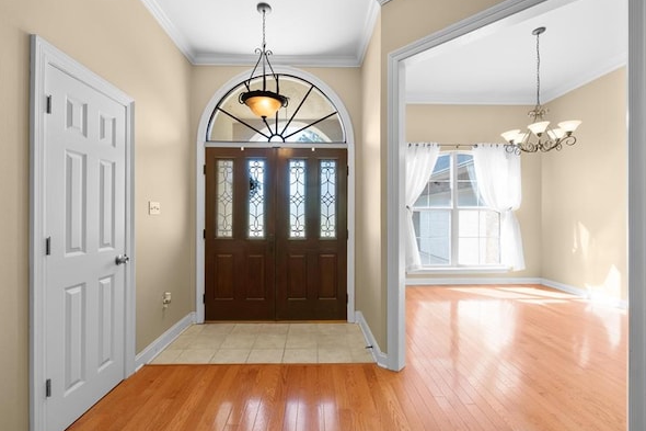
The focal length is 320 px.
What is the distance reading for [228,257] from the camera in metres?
3.88

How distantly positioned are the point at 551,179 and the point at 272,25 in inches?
199

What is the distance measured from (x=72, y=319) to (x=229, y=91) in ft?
9.63

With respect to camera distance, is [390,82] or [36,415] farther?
[390,82]

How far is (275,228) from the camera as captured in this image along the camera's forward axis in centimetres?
389

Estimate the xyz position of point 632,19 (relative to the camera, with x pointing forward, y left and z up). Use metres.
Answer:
(1.50, -1.42, 0.90)

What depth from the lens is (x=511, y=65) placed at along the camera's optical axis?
173 inches

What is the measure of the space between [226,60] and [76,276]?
9.61 ft

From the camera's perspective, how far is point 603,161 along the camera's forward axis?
14.9 ft

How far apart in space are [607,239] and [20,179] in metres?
6.20

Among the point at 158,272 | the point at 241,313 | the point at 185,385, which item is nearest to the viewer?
the point at 185,385

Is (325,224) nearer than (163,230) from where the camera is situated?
No

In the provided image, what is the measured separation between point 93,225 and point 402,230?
7.27 ft

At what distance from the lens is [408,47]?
2.53m

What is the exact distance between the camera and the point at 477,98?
550cm

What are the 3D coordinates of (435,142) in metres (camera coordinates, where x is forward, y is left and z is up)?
(5.57, -1.92, 1.26)

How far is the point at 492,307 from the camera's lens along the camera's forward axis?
431cm

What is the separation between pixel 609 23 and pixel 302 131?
11.3ft

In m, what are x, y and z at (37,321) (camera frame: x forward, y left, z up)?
(1.69, 1.51, -0.56)

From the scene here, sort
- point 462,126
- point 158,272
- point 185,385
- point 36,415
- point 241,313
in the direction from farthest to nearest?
point 462,126 → point 241,313 → point 158,272 → point 185,385 → point 36,415

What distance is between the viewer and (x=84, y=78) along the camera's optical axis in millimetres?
2040

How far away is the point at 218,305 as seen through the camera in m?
3.87

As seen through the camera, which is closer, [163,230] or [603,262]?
[163,230]
